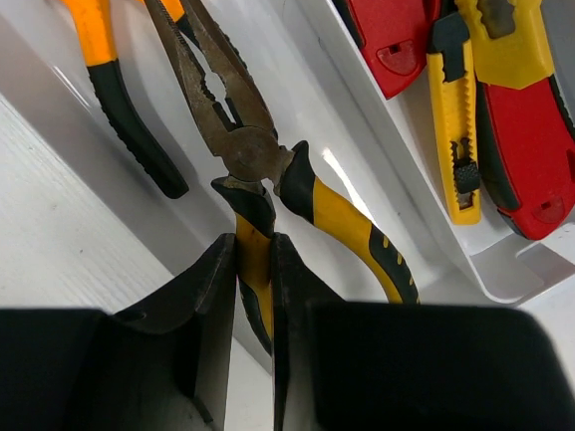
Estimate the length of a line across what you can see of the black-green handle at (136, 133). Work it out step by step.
Actual span ≈ 5.8 cm
Edge pixels: (98, 64), (173, 198)
Apparent span = sqrt((173 - 98)^2 + (198 - 64)^2) = 154 px
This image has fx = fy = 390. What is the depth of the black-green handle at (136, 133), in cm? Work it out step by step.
Depth = focal length * actual span / apparent span = 390 * 5.8 / 154 = 14.7 cm
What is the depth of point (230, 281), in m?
0.12
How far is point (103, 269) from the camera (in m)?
0.18
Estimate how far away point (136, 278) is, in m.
0.19
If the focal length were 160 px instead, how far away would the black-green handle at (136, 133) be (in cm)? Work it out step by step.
Depth = focal length * actual span / apparent span = 160 * 5.8 / 154 = 6.0 cm
